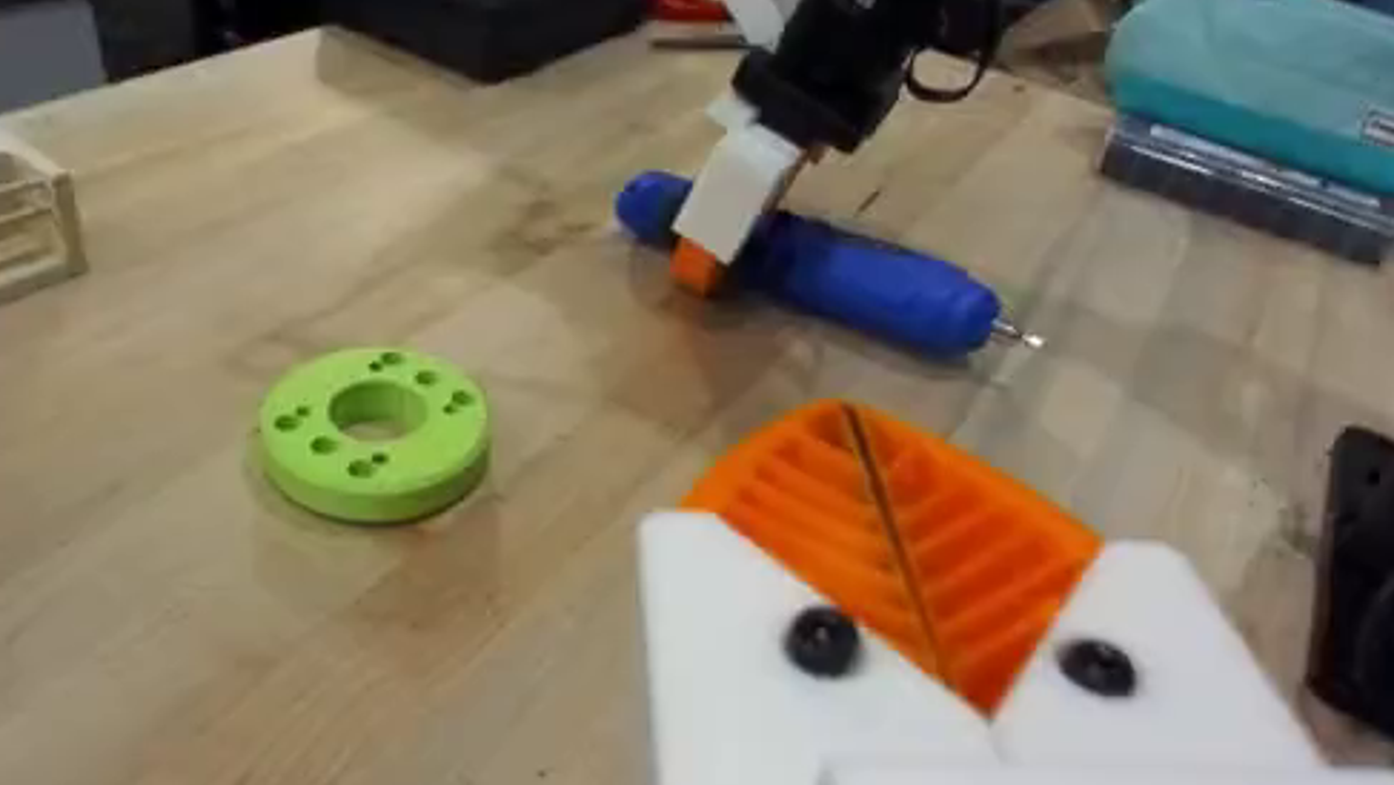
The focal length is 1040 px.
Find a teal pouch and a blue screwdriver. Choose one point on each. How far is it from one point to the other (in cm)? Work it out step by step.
Teal pouch: pixel (1298, 75), depth ≈ 71.6 cm
Blue screwdriver: pixel (845, 276), depth ≈ 51.8 cm
Difference across the image ≈ 39.3 cm
Depth difference = 71.6 - 51.8 = 19.8 cm
Straight-line distance = sqrt(difference across the image^2 + depth difference^2) = sqrt(39.3^2 + 19.8^2) = 44.0 cm
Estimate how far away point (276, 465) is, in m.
0.382
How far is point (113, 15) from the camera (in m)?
2.933
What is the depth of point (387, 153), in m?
0.627
